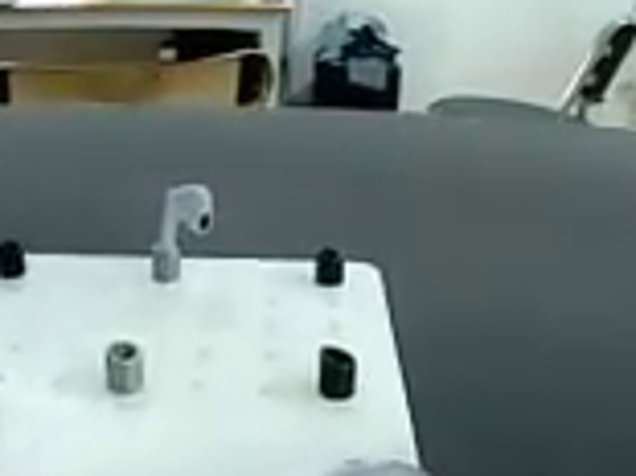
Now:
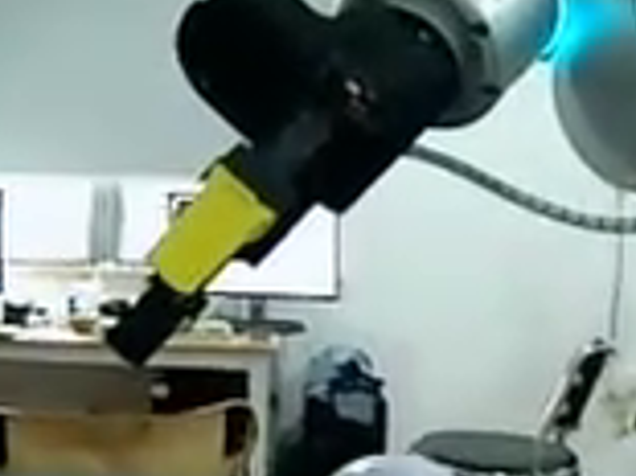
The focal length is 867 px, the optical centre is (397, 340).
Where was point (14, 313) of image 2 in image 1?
out of view
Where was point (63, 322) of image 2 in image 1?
out of view
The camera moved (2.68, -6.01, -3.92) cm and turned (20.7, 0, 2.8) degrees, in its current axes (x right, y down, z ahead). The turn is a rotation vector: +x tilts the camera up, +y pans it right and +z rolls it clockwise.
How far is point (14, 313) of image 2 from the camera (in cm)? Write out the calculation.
Match in image 1: out of view, so can't triangulate
Depth by eye ~ 247.4 cm
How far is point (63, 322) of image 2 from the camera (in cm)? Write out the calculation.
Match in image 1: out of view, so can't triangulate
Depth by eye ~ 248.4 cm
